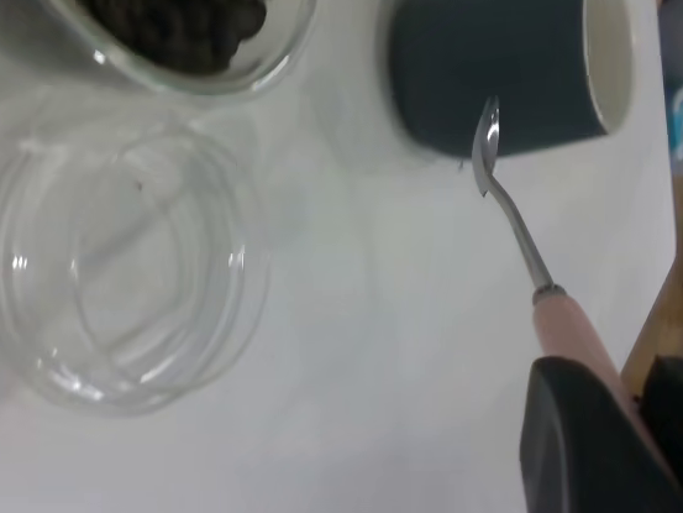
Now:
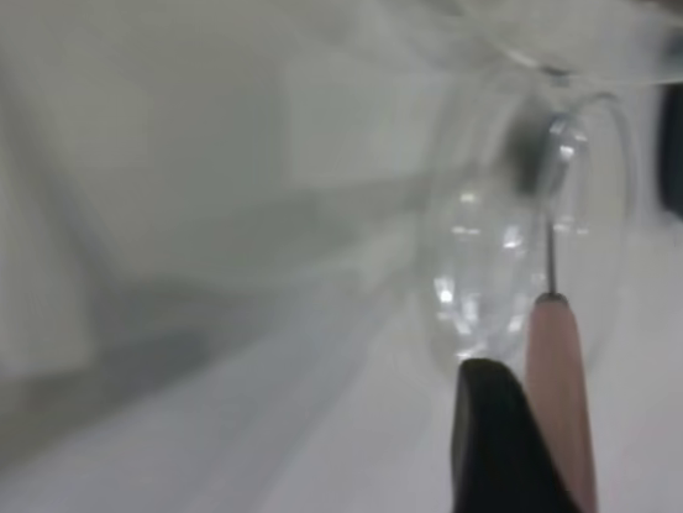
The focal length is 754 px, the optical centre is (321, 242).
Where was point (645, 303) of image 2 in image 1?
[427, 235]
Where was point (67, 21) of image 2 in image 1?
out of view
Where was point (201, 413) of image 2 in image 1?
out of view
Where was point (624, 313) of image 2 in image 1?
[395, 254]
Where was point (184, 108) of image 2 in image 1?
out of view
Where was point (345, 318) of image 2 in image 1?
out of view
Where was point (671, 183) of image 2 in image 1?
[411, 125]
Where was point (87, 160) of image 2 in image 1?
out of view
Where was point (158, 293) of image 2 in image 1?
out of view
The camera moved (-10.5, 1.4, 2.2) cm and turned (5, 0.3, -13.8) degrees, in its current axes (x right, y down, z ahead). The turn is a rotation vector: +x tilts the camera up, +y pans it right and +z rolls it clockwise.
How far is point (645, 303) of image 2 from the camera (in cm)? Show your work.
In image 1: (427, 235)
Lens distortion: small
Corrected for the turn = (427, 235) rotated by (-5, -0.3, 13.8) degrees = (414, 325)
Disparity in x = 414 − 645 = -231 px
Pixels from centre = 414 − 321 = 93 px
Depth = (focal length × move right − pixels from centre × move ahead) ÷ disparity = (754 × (-10.5) − 93 × 2.2) ÷ (-231) = (-7917 − 204.6) ÷ (-231) = -8121.6 ÷ (-231) = 35.2 cm
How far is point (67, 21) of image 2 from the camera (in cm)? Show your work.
In image 1: out of view, so can't triangulate
Estimated depth ≈ 9.8 cm
